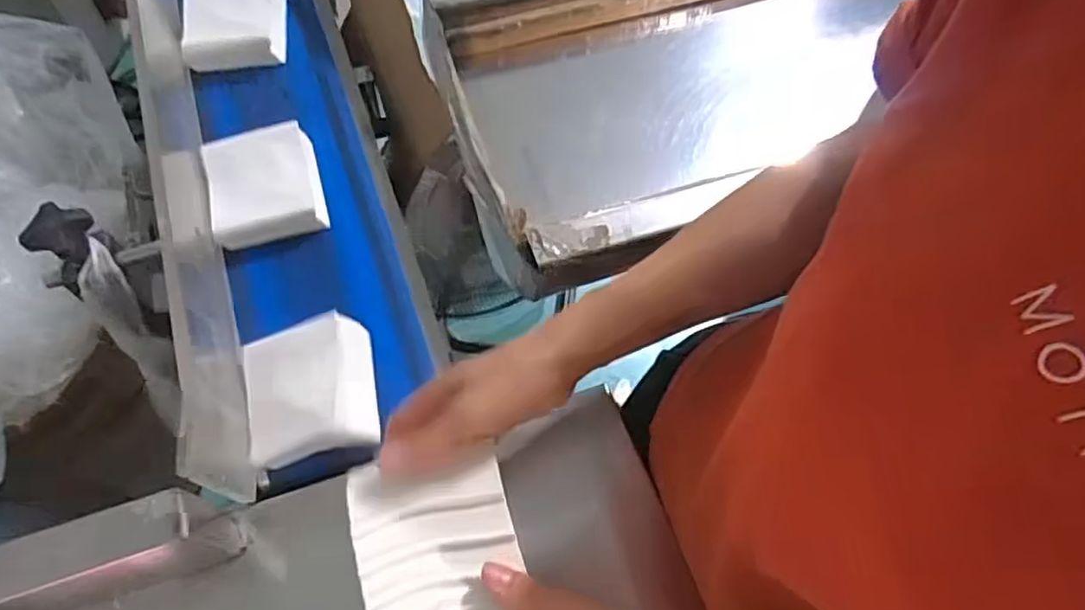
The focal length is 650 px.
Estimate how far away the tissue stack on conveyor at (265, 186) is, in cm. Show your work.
Edges: (208, 201), (320, 176)
Actual size ~ 10.1 cm
Size in pixels = sqrt((320 - 208)**2 + (201 - 176)**2) = 115 px
Depth = focal length * actual size / size in pixels = 650 * 10.1 / 115 = 57.1 cm
